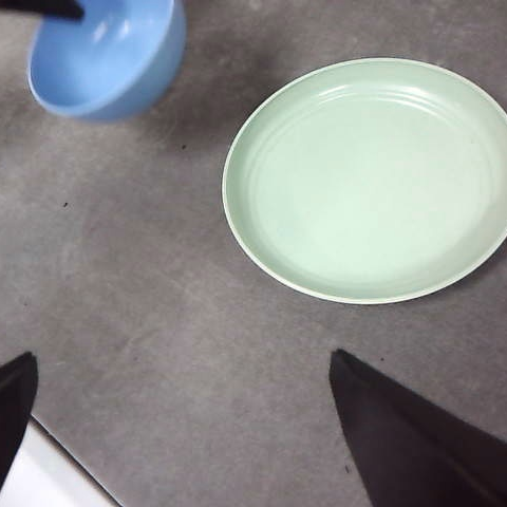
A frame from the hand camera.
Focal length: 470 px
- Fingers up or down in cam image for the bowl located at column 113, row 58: up
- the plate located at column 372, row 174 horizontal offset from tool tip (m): 0.14 right
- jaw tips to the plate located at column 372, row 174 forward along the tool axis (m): 0.25
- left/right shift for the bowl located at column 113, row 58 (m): 0.06 left
